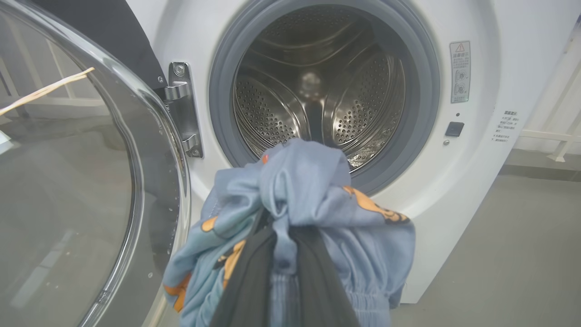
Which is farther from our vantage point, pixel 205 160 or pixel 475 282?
pixel 475 282

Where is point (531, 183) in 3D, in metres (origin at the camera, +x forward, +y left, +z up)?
(1.077, -1.223, -0.120)

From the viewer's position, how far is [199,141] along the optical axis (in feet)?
1.13

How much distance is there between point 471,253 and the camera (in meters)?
0.69

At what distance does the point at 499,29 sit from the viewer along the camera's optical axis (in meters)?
0.25

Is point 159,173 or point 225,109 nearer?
point 159,173

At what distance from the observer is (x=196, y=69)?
0.30 m

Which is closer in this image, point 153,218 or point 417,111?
point 153,218

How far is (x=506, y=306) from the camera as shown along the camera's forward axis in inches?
21.29

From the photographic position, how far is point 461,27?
265mm

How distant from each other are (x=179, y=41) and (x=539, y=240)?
1.21m

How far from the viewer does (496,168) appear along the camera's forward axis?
0.34 m

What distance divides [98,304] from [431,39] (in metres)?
0.47

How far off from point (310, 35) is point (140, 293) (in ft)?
1.91

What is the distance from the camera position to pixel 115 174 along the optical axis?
23.3cm

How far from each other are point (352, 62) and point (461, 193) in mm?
399

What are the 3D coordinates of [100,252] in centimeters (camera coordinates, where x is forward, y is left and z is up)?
(22.6, 19.7, -9.7)
